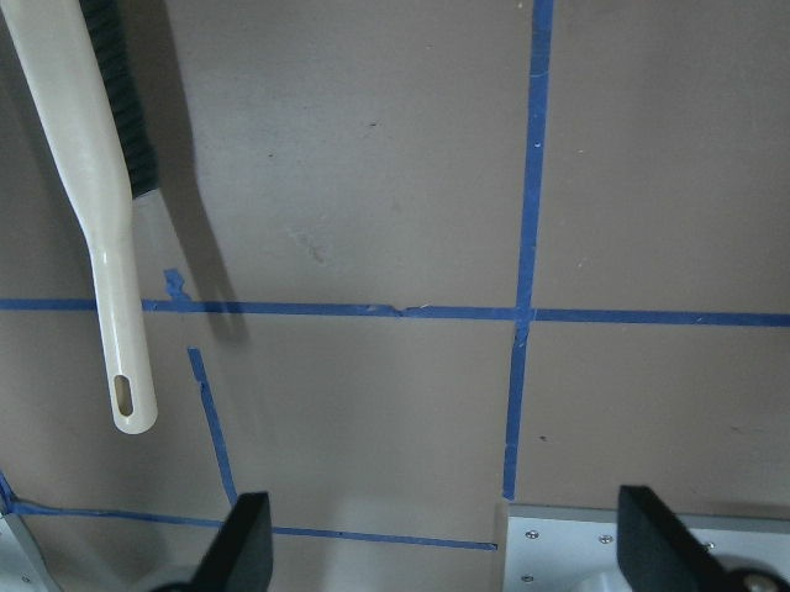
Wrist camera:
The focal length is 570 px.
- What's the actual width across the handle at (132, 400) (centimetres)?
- approx. 2.4 cm
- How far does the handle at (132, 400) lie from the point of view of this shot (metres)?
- approx. 0.327 m
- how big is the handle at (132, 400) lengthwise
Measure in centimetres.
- approx. 11.1 cm
